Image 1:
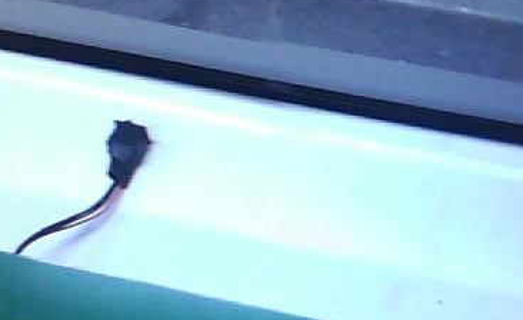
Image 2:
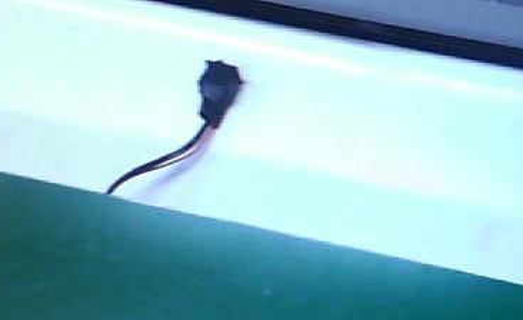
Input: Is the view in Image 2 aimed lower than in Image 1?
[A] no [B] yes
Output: B
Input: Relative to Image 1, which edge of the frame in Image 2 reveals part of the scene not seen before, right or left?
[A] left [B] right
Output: A
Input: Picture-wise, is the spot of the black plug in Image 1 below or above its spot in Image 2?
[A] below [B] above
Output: A
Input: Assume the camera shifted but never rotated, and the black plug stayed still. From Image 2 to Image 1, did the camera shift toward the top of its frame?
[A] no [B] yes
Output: B
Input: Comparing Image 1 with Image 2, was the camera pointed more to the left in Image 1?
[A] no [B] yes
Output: A
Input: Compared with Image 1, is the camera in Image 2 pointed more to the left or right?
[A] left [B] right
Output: A
